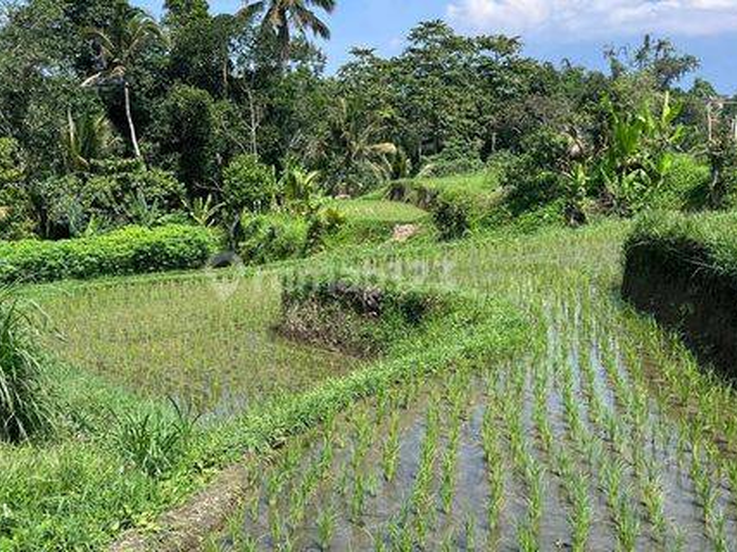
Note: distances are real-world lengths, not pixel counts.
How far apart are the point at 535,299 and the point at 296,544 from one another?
6899mm

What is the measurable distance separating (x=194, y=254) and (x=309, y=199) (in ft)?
15.6

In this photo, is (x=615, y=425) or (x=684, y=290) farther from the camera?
(x=684, y=290)

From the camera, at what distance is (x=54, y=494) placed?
453 centimetres

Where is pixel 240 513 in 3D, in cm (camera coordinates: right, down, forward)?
(-69, 128, 482)

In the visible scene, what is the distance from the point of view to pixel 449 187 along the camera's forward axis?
24525 mm

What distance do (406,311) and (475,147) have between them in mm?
25625

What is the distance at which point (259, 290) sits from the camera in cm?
1336

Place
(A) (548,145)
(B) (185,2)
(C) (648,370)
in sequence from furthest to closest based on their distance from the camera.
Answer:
(B) (185,2)
(A) (548,145)
(C) (648,370)

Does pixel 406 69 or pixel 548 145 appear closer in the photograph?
pixel 548 145

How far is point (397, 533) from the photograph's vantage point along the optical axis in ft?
14.6

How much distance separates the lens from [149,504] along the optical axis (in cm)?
459

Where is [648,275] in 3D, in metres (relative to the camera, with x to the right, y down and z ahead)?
(3.19, -0.01, 10.42)

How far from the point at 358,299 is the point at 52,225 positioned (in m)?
13.6

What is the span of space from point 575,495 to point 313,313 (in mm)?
5764

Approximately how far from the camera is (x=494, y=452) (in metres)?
5.72

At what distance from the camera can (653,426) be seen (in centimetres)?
620

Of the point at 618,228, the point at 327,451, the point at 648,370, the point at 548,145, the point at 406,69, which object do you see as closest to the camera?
the point at 327,451

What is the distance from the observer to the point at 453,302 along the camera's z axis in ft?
32.3

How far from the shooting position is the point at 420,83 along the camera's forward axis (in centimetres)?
3575

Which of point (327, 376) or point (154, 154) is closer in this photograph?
point (327, 376)

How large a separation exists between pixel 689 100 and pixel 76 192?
3019 cm

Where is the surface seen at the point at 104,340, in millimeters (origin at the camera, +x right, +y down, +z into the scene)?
(-3100, 759, 10406)
